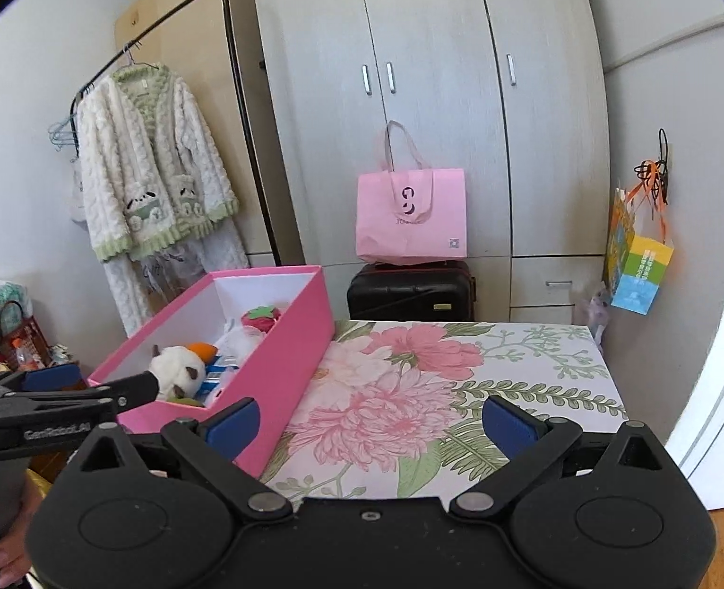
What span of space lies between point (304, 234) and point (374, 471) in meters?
0.966

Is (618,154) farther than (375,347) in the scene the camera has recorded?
Yes

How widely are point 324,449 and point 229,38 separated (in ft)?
3.185

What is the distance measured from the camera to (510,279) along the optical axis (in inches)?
42.66

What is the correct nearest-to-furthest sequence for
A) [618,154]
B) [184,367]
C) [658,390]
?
1. [184,367]
2. [658,390]
3. [618,154]

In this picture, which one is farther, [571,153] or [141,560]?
[571,153]

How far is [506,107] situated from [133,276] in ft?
4.040

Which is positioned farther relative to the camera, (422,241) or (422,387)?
(422,241)

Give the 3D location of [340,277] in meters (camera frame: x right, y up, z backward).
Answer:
(-0.074, 0.057, -1.211)

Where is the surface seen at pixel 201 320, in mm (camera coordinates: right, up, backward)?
(-249, -38, -506)

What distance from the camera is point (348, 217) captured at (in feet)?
3.633

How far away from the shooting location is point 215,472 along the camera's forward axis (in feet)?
0.203

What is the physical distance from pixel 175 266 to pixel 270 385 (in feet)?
4.491

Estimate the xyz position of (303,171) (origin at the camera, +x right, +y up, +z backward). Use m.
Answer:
(-0.187, 0.392, -1.067)

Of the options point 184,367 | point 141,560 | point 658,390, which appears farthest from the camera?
point 658,390

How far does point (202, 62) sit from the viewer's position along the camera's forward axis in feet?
3.344

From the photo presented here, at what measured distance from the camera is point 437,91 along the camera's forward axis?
87.3 centimetres

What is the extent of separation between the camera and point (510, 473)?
0.061m

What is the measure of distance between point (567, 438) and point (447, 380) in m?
0.330

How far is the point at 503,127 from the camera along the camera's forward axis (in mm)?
877

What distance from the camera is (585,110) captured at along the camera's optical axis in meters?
0.781

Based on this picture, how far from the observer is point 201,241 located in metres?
1.233

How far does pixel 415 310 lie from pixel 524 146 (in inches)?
22.95
